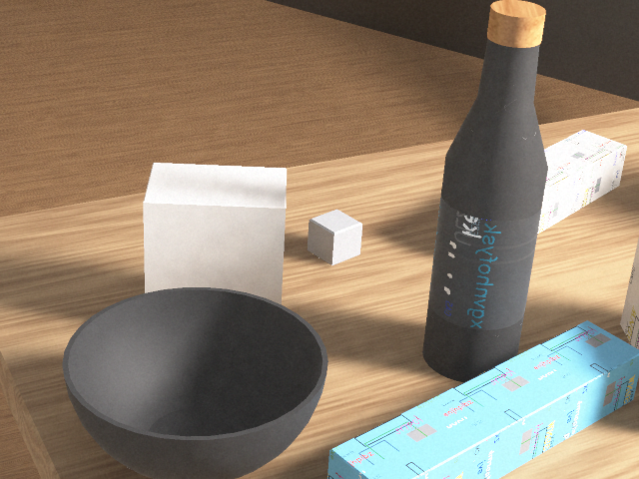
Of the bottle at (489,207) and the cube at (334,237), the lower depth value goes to the bottle.
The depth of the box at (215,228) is 73.0 centimetres.
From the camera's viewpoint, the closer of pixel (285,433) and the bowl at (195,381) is pixel (285,433).
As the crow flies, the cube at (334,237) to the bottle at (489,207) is 18.5 centimetres.
